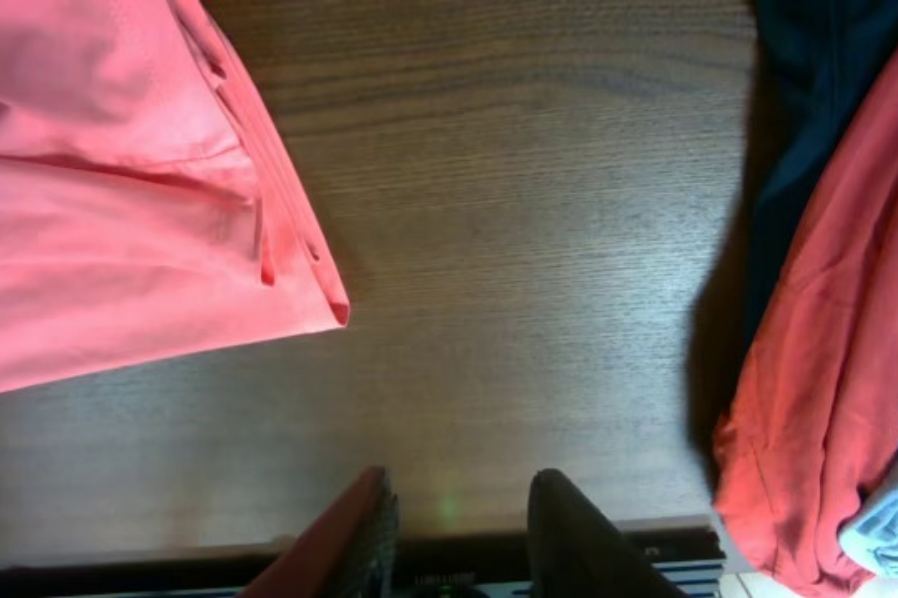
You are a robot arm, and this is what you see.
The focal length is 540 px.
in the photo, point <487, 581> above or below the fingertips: below
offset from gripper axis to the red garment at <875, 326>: right: 17.7 centimetres, then down: 3.5 centimetres
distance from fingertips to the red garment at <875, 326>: 22.3 centimetres
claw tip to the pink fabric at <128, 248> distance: 23.8 centimetres
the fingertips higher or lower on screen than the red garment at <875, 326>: lower
